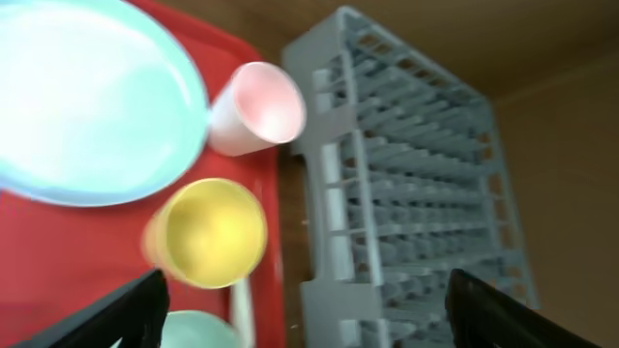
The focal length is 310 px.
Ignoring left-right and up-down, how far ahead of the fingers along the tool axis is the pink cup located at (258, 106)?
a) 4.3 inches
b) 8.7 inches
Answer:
b
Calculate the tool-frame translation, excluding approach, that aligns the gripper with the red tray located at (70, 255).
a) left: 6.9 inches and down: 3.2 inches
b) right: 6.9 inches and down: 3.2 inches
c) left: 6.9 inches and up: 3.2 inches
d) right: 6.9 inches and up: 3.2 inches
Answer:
a
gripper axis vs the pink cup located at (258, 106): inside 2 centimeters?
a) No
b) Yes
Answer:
a
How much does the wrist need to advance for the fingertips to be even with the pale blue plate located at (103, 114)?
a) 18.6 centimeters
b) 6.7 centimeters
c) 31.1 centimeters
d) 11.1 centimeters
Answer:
a
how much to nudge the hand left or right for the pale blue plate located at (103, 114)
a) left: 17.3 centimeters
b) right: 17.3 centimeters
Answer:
a
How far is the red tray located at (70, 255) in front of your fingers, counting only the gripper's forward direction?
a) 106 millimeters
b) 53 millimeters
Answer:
a
